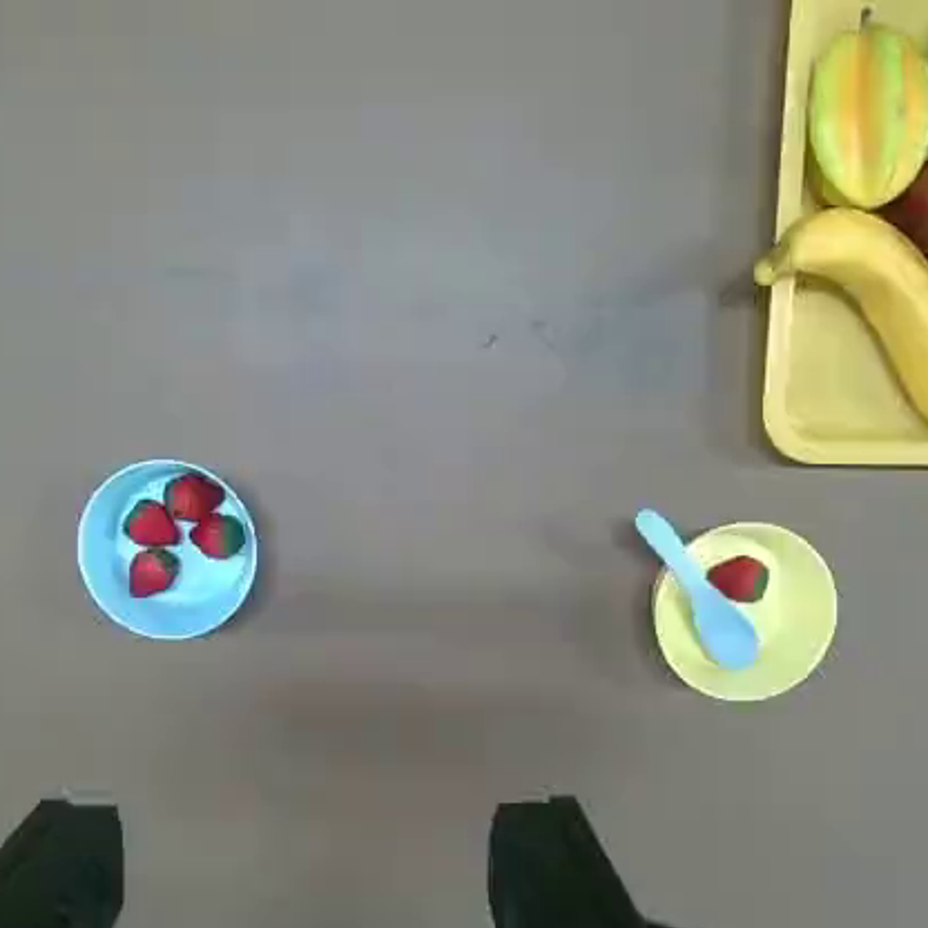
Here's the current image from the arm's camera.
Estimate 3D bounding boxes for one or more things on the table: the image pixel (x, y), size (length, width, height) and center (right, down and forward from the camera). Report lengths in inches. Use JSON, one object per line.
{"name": "yellow bowl", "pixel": [795, 621], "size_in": [4.5, 4.4, 1.7], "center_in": [7.3, 3.9, 23.7]}
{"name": "blue bowl", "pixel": [206, 594], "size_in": [4.7, 4.4, 1.5], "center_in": [-7.9, 2.2, 22.5]}

